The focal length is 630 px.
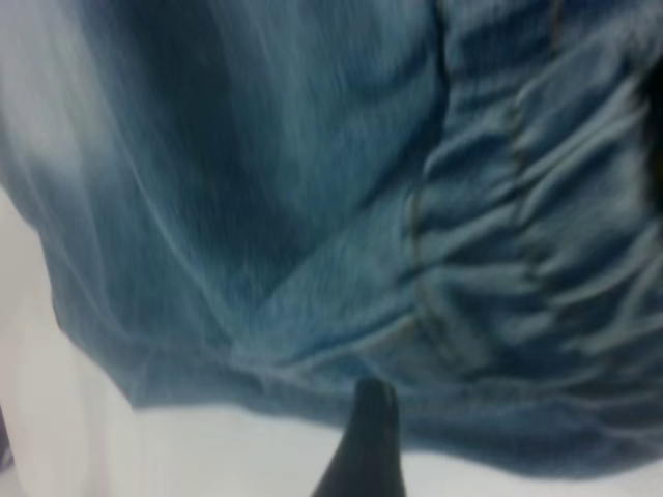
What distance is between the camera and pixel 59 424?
0.573 meters

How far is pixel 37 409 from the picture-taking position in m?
0.617
